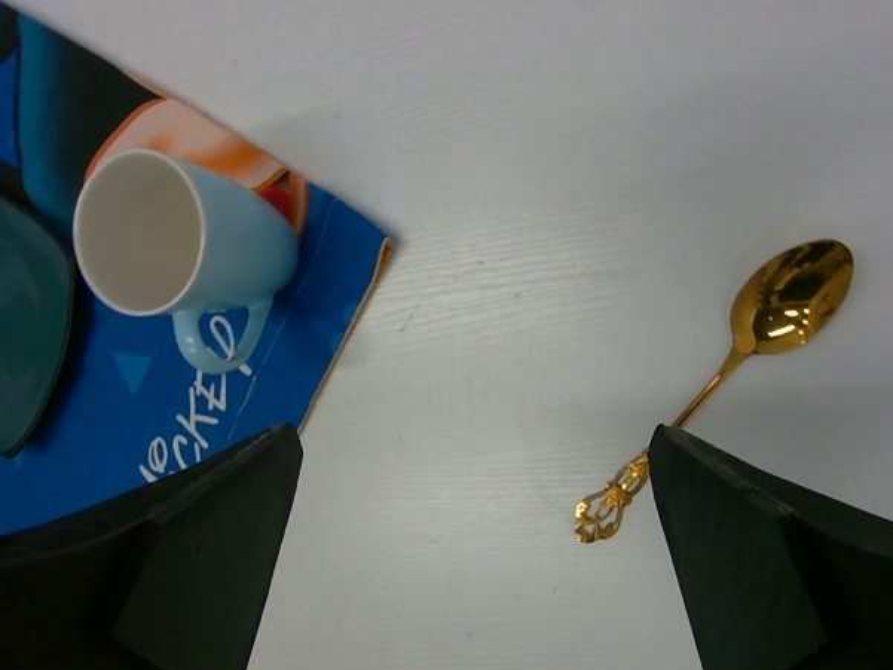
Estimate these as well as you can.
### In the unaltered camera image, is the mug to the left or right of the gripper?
Left

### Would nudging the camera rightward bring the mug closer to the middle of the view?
No

